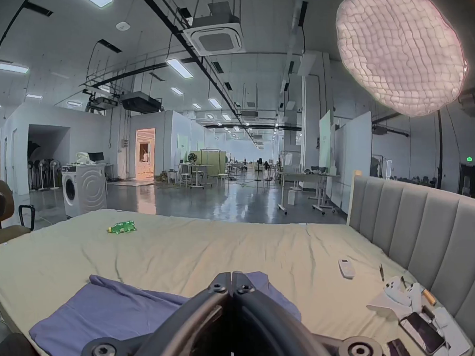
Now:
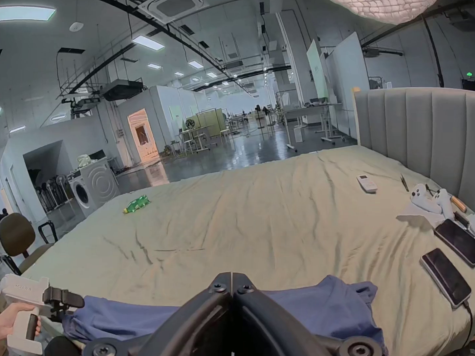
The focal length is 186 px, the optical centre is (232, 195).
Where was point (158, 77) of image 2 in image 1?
[177, 103]
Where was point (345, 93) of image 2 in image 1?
[346, 167]
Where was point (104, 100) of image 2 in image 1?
[121, 107]
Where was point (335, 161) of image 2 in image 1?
[322, 239]
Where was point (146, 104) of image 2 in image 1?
[157, 125]
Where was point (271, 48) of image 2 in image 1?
[288, 107]
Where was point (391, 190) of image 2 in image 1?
[368, 278]
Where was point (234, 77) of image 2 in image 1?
[246, 125]
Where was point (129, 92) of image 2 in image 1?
[146, 108]
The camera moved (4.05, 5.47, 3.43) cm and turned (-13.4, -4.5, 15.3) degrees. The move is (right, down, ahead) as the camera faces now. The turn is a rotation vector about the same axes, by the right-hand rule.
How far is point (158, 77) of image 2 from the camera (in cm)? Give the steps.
In image 1: (177, 103)
Lens distortion: too large to triangulate
Depth ~ 663.4 cm
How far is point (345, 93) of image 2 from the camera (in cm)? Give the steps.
In image 1: (346, 167)
Lens distortion: too large to triangulate
Depth ~ 273.0 cm
